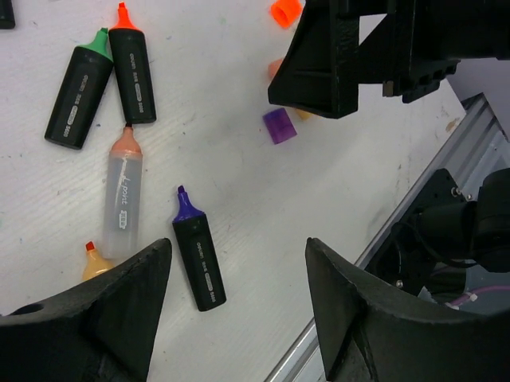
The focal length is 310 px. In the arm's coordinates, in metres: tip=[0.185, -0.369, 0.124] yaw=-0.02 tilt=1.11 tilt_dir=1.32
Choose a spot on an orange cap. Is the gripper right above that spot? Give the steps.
Orange cap: pixel (124, 23)
Where the gripper would land: (190, 250)
Offset right in the image ≈ -0.064 m
Offset up in the image ≈ 0.178 m
Image right, in the arm's axes = (cos(yaw), sin(yaw)) = (cos(-0.02), sin(-0.02)) = (1.000, -0.020)
Image up, in the arm's axes = (-sin(yaw), cos(yaw)) = (0.020, 1.000)
Move = offset right · image right + offset up · image up = -0.064 · (1.000, -0.020) + 0.178 · (0.020, 1.000) = (-0.060, 0.179) m
Goal = tip + move = (0.185, -0.369) + (-0.060, 0.179) = (0.125, -0.190) m
Distance to move = √((-0.060)² + 0.179²) = 0.189 m
Lined up (within 0.02 m)? 0.189 ≥ 0.02, so no
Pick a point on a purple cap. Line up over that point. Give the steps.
Purple cap: pixel (280, 127)
Where the gripper would land: (190, 250)
Offset right in the image ≈ 0.083 m
Offset up in the image ≈ 0.119 m
Image right, in the arm's axes = (cos(yaw), sin(yaw)) = (cos(-0.02), sin(-0.02)) = (1.000, -0.020)
Image up, in the arm's axes = (-sin(yaw), cos(yaw)) = (0.020, 1.000)
Move = offset right · image right + offset up · image up = 0.083 · (1.000, -0.020) + 0.119 · (0.020, 1.000) = (0.085, 0.117) m
Goal = tip + move = (0.185, -0.369) + (0.085, 0.117) = (0.270, -0.252) m
Distance to move = √(0.085² + 0.117²) = 0.145 m
Lined up before the move (within 0.02 m)? 0.145 ≥ 0.02, so no
